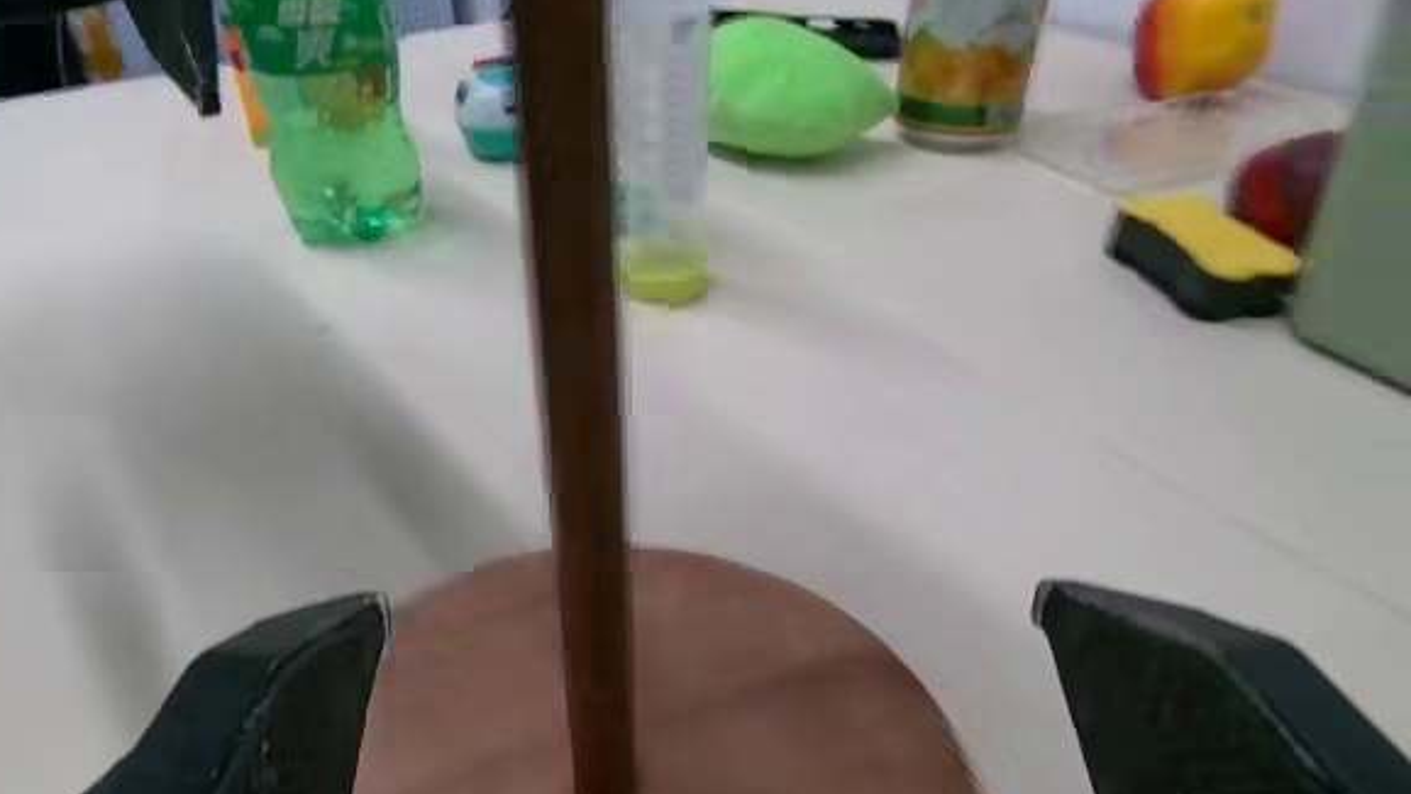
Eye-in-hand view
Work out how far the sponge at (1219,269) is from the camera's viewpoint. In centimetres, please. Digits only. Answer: 34.1
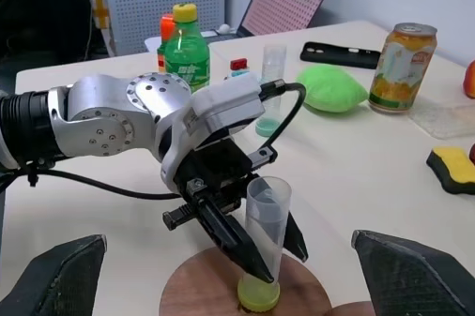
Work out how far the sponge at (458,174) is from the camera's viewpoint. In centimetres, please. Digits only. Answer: 41.8
